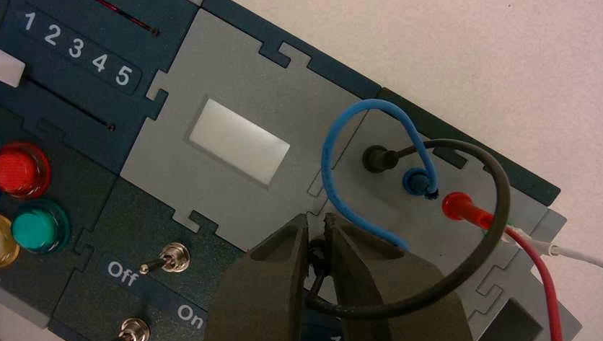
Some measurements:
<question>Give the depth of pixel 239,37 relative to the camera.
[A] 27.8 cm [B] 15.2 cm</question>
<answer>[B] 15.2 cm</answer>
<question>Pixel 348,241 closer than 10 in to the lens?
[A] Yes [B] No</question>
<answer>[A] Yes</answer>
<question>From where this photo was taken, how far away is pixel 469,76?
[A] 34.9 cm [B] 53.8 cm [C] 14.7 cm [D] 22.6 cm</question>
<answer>[D] 22.6 cm</answer>
